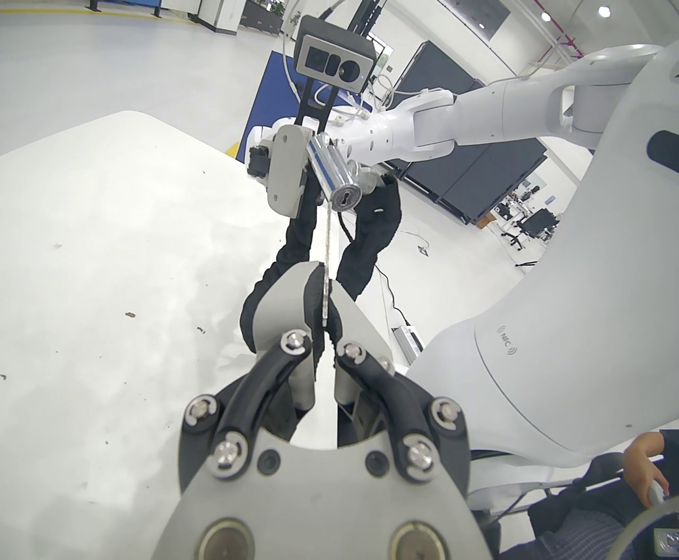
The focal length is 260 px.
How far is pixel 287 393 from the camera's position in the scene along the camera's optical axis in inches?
3.33

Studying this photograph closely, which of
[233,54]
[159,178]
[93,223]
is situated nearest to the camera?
[93,223]

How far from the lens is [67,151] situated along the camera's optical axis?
402 millimetres

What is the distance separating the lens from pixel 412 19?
4323 mm

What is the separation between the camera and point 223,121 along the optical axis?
7.314ft

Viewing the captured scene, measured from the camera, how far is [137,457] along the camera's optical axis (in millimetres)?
219

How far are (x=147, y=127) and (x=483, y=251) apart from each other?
445.2 centimetres

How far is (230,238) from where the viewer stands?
1.535 ft

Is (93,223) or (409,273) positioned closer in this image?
(93,223)

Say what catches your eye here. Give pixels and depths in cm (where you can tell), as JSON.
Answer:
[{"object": "key", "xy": [325, 300], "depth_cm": 12.0}, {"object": "keyhole", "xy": [346, 200]}, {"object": "lock", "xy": [332, 172]}]

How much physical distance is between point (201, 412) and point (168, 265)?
360 millimetres

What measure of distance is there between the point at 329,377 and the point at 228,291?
0.664 ft

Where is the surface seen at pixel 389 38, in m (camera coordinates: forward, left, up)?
(4.506, -1.227, 4.628)

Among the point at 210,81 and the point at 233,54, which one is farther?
the point at 233,54

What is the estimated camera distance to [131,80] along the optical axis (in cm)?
188.1

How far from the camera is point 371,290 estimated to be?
1723 millimetres

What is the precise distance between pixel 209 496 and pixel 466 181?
4.80 m

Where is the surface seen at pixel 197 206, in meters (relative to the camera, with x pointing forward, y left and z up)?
(0.481, 0.245, 0.150)
